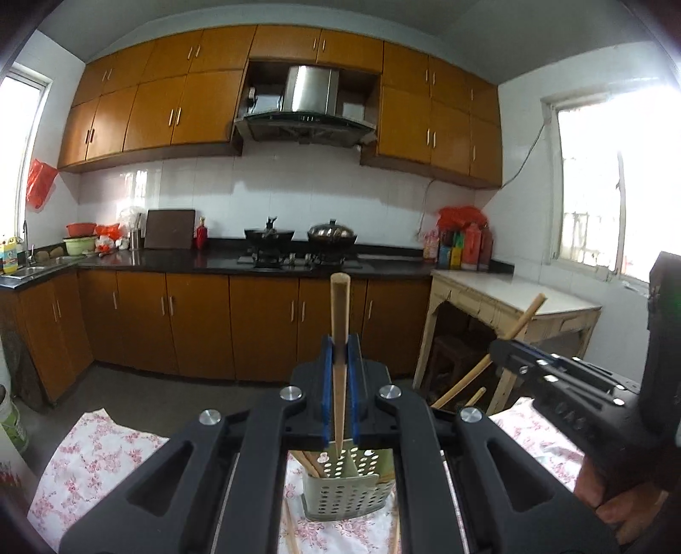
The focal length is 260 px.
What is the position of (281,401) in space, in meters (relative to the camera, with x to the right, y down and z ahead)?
(-0.018, 0.039, 0.074)

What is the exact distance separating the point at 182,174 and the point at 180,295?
0.975m

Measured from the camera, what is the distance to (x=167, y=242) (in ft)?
5.220

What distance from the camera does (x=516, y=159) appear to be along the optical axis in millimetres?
1541

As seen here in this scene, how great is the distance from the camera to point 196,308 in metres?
1.275

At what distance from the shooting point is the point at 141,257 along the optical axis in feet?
4.361

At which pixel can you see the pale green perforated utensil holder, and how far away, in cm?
(347, 490), 24.3 cm

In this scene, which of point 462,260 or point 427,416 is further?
point 462,260

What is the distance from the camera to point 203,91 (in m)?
1.159

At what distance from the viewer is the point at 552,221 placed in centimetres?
130.4

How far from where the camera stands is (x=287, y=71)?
136.6cm

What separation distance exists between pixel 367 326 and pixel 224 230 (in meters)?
1.193

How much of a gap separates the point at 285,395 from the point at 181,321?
58.75 inches

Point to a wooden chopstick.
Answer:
(339, 324)

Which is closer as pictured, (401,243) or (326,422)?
(326,422)

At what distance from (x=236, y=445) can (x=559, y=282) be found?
186.7 cm

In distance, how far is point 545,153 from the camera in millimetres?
1243

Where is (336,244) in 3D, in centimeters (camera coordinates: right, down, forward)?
(-1.9, -20.3, 157.4)

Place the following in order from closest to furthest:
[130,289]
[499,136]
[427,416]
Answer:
[427,416]
[130,289]
[499,136]

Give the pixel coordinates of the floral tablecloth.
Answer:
[85,460]
